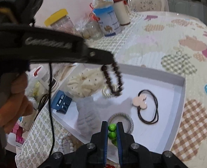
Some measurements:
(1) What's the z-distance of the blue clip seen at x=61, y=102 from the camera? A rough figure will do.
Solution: 28 cm
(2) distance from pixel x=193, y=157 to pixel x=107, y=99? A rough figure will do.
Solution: 24 cm
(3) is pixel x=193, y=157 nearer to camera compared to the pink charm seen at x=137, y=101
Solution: yes
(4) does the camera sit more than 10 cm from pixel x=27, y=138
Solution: yes
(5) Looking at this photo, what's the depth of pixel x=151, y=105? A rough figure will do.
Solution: 21 cm
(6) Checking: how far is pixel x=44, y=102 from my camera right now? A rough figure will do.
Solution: 37 cm
